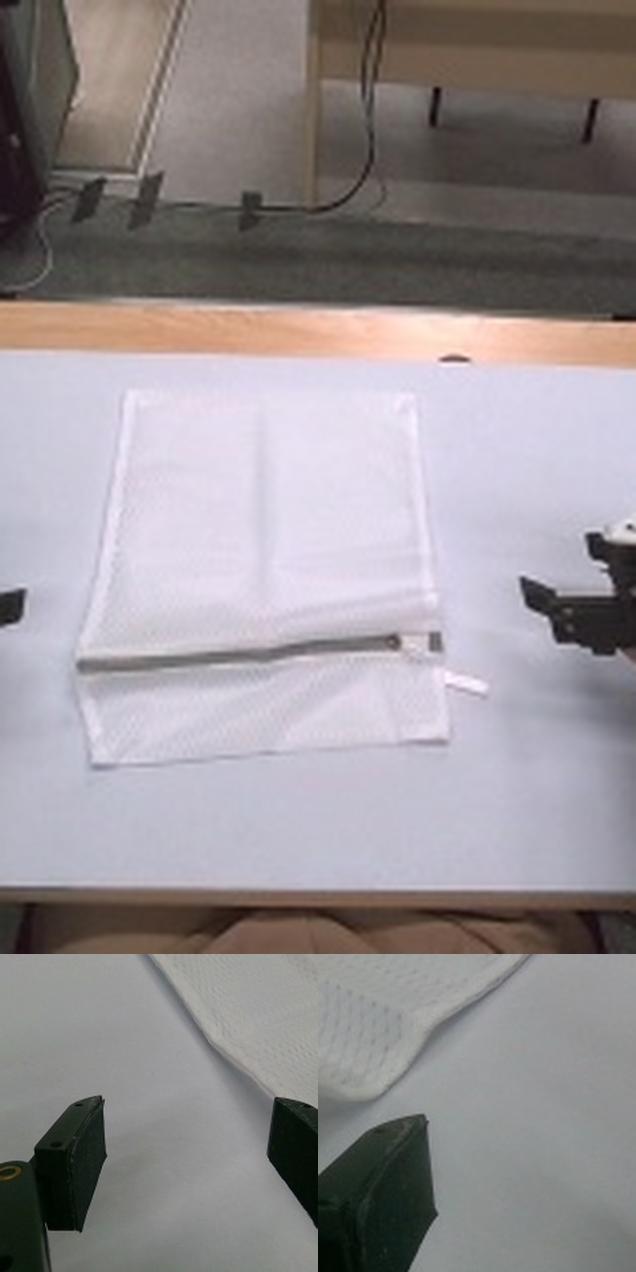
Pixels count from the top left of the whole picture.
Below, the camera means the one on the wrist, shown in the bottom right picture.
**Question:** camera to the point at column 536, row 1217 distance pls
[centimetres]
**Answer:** 13.8 centimetres.

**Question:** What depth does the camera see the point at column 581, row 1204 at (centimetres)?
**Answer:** 13.7 centimetres.

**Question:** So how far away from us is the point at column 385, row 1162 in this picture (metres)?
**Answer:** 0.083 metres.

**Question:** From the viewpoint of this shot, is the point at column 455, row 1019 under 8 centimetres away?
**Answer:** No.

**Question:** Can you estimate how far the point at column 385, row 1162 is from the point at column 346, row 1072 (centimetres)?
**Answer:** 11.5 centimetres.

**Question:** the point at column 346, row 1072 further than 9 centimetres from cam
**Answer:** Yes.

